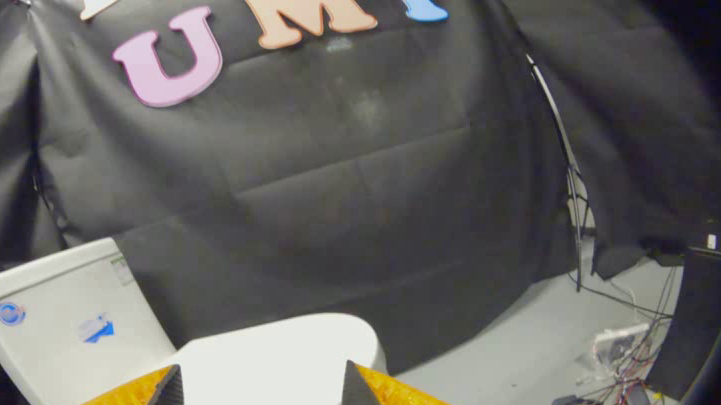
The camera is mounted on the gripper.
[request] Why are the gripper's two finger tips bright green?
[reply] They aren't green; they're orange-yellow.
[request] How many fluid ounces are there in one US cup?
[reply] There are 8 US fluid ounces in one US cup.
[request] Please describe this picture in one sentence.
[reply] A wide-angle view from a gripper shows a white toilet in front of a dark cloth backdrop with large letters on it, and a tangle of cables on the floor to the right.
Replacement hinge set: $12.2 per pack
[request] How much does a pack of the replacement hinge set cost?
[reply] A pack of the replacement hinge set costs $12.2.
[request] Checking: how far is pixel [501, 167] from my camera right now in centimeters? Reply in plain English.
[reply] The z-distance from the camera to pixel [501, 167] is 87.4 cm.
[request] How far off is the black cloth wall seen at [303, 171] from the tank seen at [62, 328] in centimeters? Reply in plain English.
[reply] The tank seen at [62, 328] and the black cloth wall seen at [303, 171] are 62.4 cm apart.
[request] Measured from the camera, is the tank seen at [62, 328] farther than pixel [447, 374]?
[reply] No.
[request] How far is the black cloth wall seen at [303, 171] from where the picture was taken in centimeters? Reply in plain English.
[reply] In camera coordinates, the black cloth wall seen at [303, 171] has a depth of 75.6 cm.
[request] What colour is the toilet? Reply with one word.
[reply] White
